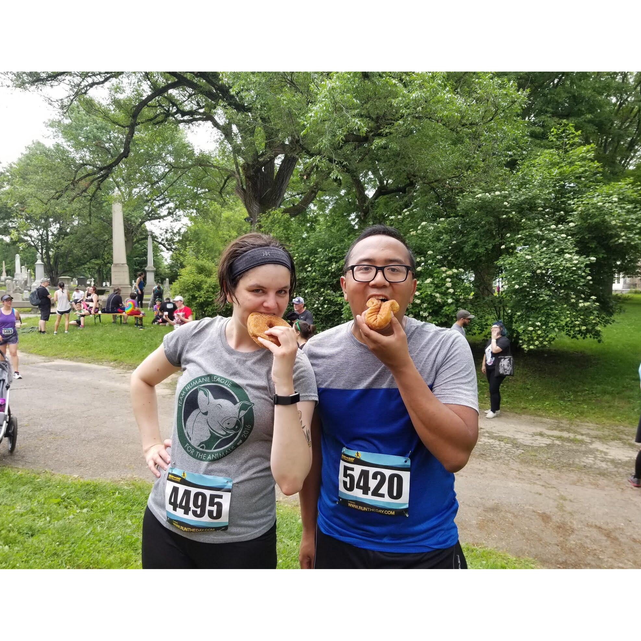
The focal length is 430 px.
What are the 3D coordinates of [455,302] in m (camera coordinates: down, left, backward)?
(-0.37, -2.76, -8.88)

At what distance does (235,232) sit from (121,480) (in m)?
15.2

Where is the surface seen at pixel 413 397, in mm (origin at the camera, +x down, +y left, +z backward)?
(232, -282, -1319)

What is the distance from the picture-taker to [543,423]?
23.8 feet

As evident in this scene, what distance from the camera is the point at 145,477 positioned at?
14.8 ft

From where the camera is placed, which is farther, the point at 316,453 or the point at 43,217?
the point at 43,217

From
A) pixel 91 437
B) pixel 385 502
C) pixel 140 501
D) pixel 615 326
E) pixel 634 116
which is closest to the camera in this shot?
pixel 385 502

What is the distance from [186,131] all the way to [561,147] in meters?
9.86

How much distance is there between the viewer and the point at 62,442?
5.38m

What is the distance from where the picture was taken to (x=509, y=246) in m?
8.82

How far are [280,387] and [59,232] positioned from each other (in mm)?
23574

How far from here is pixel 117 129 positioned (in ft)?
40.5

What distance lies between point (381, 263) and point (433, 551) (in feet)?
3.22

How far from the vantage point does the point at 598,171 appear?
9.08m

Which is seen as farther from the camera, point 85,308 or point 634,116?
point 634,116

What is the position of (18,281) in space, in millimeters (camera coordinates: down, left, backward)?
(-2296, 17812, -25505)

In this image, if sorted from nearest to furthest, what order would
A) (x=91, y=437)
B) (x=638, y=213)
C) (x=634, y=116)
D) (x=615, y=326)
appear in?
(x=91, y=437)
(x=638, y=213)
(x=615, y=326)
(x=634, y=116)

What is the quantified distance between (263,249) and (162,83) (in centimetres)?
1144

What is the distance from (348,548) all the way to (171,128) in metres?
13.2

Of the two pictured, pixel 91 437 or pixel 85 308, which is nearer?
pixel 91 437

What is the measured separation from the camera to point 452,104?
852cm

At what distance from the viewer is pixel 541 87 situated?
44.1 ft

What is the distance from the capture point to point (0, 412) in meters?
4.72
